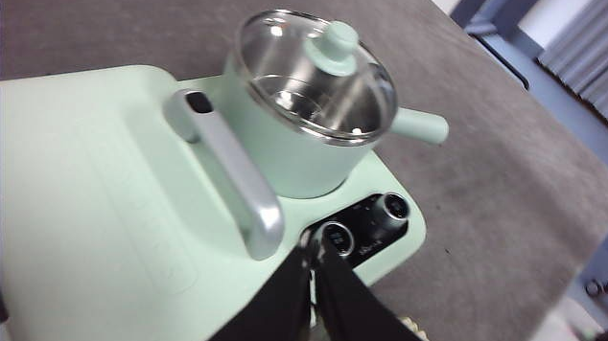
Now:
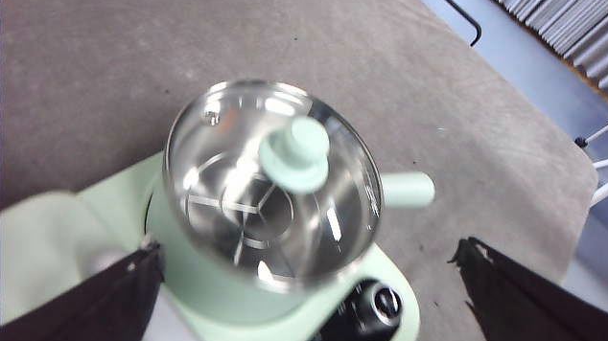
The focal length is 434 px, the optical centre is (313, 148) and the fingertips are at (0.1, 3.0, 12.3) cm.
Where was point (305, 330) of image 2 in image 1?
[324, 211]
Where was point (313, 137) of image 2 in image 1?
[347, 33]
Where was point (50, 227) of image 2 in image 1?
[145, 80]
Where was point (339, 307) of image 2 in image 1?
[353, 205]
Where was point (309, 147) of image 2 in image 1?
[343, 39]
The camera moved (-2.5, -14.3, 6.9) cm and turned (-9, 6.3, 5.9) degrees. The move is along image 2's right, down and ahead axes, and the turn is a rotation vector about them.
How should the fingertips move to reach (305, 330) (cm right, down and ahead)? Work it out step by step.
Match in image 1: (324, 211)
Lens distortion: small
With the camera's turn undone = (324, 211) rotated by (9, -6.3, -5.9) degrees = (279, 144)
Parallax in y = 144 - 330 = -186 px
Pixels from centre = 144 - 148 = -4 px
Depth = (focal length * move down - pixels from centre * move ahead) / parallax = (434 * (-14.3) - (-4) * 6.9) / (-186) = (-6206.2 - (-27.6)) / (-186) = -6178.6 / (-186) = 33.2 cm
Right of the camera = (x - centre x) * depth / focal length = (305 - 313) * 33.2 / 434 = -0.6 cm
Down from the camera = (y - centre y) * depth / focal length = (330 - 148) * 33.2 / 434 = 13.9 cm
Offset = (right, down, depth) - fingertips = (-0.6, 13.9, 33.2) - (0.1, 3.0, 12.3) = (-0.7, 10.9, 20.9) cm
Would closing now pinch that exact spot? no
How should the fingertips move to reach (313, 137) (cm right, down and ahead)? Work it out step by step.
Match in image 1: (347, 33)
Lens distortion: small
With the camera's turn undone = (347, 33) rotated by (9, -6.3, -5.9) degrees = (283, -44)
Parallax in y = -44 - 137 = -181 px
Pixels from centre = -44 - 148 = -192 px
Depth = (focal length * move down - pixels from centre * move ahead) / parallax = (434 * (-14.3) - (-192) * 6.9) / (-181) = (-6206.2 - (-1324.8)) / (-181) = -4881.4 / (-181) = 27.0 cm
Right of the camera = (x - centre x) * depth / focal length = (313 - 313) * 27.0 / 434 = 0.0 cm
Down from the camera = (y - centre y) * depth / focal length = (137 - 148) * 27.0 / 434 = -0.7 cm
Offset = (right, down, depth) - fingertips = (0.0, -0.7, 27.0) - (0.1, 3.0, 12.3) = (-0.1, -3.7, 14.7) cm
Would closing now pinch that exact spot? no
